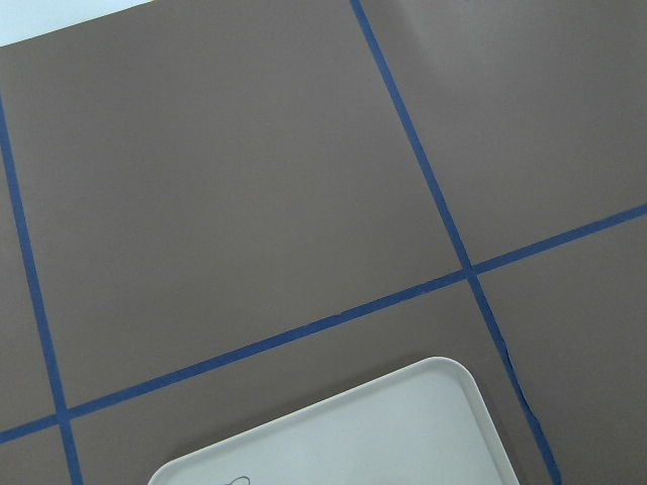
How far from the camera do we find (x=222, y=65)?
0.51 metres

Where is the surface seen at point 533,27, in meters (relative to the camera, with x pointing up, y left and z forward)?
(0.240, -0.230, 0.516)

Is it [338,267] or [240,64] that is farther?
[240,64]

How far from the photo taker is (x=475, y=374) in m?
0.43

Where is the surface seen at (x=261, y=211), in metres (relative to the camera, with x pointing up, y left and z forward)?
(0.034, 0.063, 0.471)

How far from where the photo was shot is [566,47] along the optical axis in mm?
510

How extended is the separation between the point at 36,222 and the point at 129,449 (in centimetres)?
23.9

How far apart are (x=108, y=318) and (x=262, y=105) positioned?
10.36 inches

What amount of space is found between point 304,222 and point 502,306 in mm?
207

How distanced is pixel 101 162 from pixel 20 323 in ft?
0.57

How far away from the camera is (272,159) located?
483 millimetres

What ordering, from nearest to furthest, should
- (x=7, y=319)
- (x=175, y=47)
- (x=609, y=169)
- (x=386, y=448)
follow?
(x=386, y=448) → (x=7, y=319) → (x=609, y=169) → (x=175, y=47)

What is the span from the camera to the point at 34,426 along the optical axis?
1.395 ft

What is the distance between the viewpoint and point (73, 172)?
480 mm

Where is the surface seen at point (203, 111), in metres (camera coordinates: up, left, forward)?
(0.141, 0.127, 0.495)

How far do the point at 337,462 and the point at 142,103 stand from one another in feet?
1.33

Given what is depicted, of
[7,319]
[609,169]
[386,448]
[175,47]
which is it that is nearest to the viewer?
[386,448]

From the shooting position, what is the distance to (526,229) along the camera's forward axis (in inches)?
18.34

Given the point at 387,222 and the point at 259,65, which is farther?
the point at 259,65

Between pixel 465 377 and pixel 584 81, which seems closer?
pixel 465 377

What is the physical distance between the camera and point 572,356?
17.26 inches

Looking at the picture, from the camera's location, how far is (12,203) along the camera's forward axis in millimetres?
473

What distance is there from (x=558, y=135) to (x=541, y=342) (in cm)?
21.4
